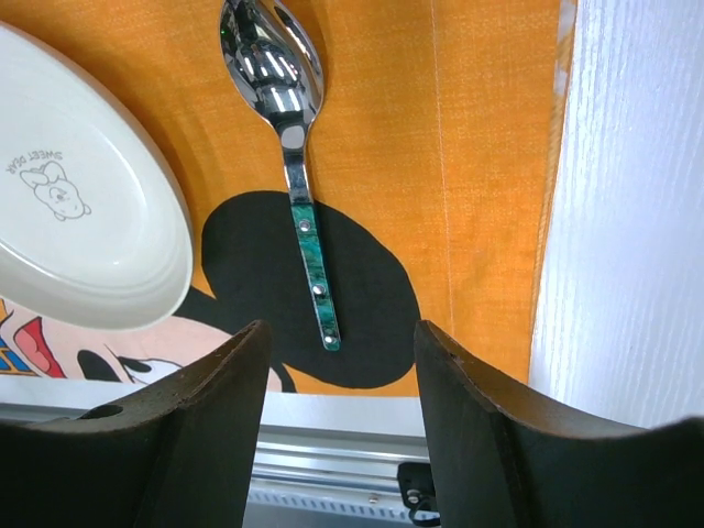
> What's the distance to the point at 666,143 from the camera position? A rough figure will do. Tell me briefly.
It's 0.18 m away.
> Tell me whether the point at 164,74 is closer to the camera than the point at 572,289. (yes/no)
yes
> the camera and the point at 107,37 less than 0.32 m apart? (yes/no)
yes
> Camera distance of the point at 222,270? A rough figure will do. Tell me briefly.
The point at 222,270 sits about 0.27 m away.
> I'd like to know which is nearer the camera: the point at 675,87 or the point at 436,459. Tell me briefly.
Should be the point at 436,459.
